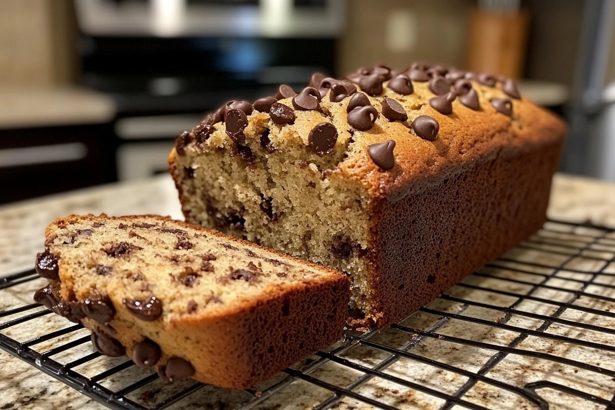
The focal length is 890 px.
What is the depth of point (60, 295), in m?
0.345
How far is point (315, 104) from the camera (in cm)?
38.5
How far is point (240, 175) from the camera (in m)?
0.399
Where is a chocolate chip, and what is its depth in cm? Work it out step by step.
Pixel: (144, 308)
Opposite edges: (121, 302), (162, 311)
Size in the image = √((162 − 121)² + (311 − 302)²) = 42 px
Physical size ≈ 1.5 cm
Depth = focal length × physical size ÷ size in the image = 890 × 1.5 ÷ 42 = 31.8 cm
